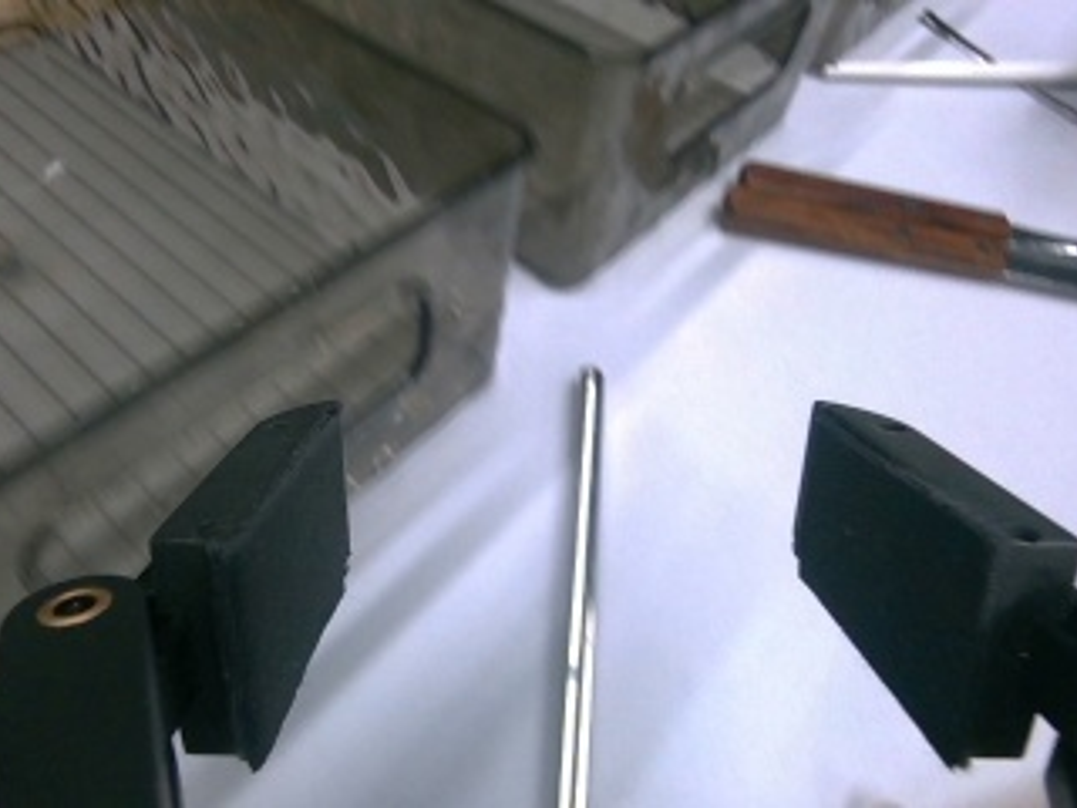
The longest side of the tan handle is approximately 10 centimeters.
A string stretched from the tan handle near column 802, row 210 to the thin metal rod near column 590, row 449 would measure 12 centimeters.
